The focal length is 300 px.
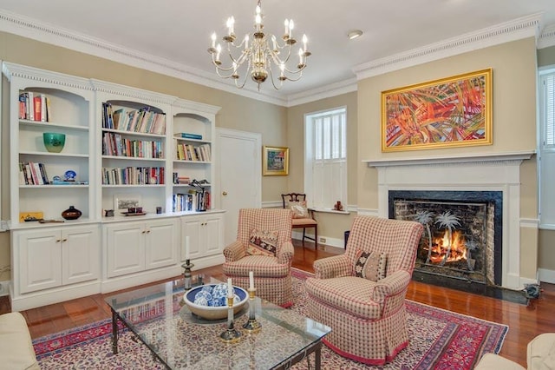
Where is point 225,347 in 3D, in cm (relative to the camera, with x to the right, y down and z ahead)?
(-27, 84, 154)

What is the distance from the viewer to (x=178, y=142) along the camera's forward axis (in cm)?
445

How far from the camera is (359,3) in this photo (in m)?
2.91

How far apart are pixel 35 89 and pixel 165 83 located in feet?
4.98

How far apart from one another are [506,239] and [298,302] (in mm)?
2490

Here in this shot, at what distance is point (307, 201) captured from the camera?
6023 millimetres

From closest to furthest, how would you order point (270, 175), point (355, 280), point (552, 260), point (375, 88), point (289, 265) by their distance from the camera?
point (355, 280)
point (289, 265)
point (552, 260)
point (375, 88)
point (270, 175)

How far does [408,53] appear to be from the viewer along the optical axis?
13.3 ft

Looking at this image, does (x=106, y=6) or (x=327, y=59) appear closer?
(x=106, y=6)

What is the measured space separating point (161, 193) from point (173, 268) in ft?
3.56

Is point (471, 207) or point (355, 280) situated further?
point (471, 207)

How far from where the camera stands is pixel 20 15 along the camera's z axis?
308 centimetres

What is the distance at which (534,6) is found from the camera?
2.97m

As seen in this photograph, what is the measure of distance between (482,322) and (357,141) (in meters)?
3.06

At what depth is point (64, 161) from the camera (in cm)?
350

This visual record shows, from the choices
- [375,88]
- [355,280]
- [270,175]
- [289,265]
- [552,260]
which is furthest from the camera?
[270,175]

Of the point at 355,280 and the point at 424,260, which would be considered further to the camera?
the point at 424,260

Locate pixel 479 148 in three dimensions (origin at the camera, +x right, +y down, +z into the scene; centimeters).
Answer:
(241, -44, 356)

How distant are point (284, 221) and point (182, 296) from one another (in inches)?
54.8

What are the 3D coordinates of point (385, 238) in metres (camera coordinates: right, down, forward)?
(0.92, 0.45, 2.54)

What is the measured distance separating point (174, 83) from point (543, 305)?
5166 millimetres

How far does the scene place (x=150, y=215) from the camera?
3.86m

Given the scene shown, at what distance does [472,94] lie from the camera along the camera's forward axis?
3590 millimetres
